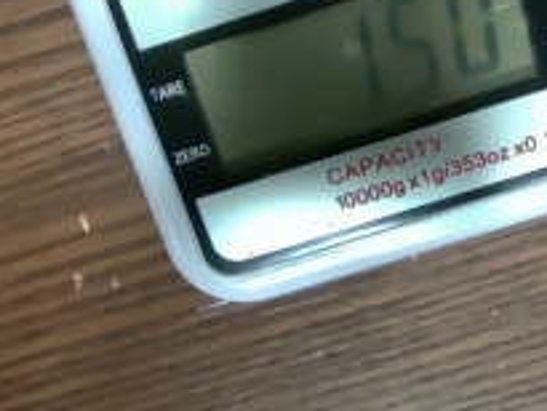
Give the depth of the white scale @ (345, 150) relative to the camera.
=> 13.8cm.
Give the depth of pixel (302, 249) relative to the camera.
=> 14.3cm.
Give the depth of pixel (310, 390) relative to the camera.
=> 16.2cm.
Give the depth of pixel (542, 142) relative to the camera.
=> 13.6cm.
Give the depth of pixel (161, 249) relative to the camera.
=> 16.0cm.
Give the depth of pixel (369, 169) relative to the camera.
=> 13.8cm.
